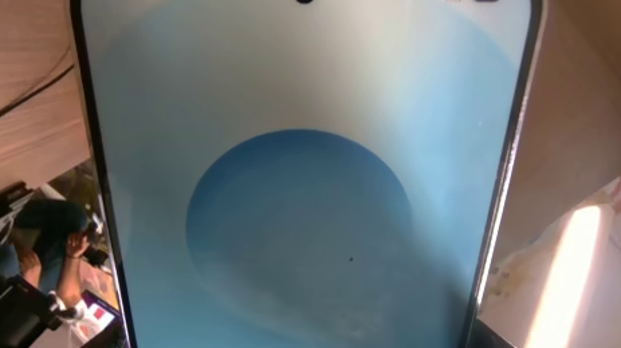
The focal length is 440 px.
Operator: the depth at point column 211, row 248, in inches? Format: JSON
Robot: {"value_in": 3.2}
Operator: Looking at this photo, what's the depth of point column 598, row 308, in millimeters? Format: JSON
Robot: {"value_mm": 2102}
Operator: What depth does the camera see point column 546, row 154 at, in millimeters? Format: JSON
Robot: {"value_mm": 882}
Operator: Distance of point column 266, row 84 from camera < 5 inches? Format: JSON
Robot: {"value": true}
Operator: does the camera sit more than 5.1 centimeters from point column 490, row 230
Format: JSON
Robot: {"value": true}
